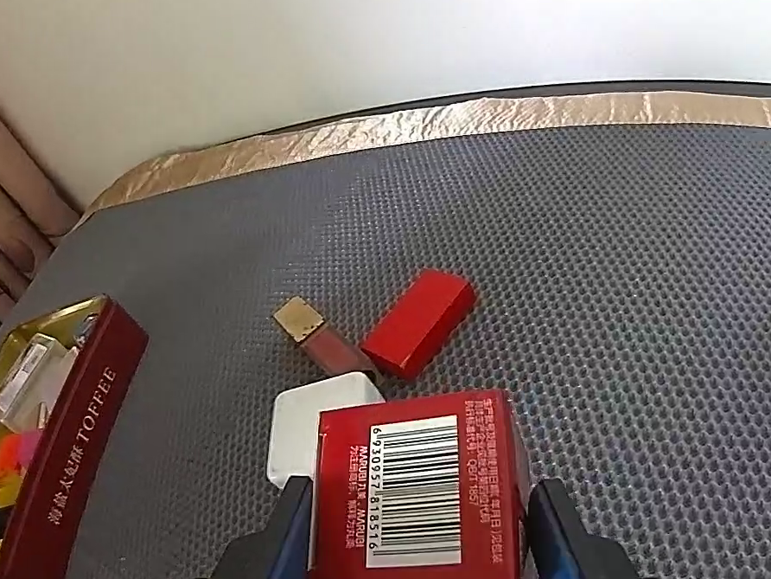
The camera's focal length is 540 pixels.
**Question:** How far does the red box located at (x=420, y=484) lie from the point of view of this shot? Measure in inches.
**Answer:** The depth is 4 in.

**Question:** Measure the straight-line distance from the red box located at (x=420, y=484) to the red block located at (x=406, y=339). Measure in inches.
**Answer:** About 6 in apart.

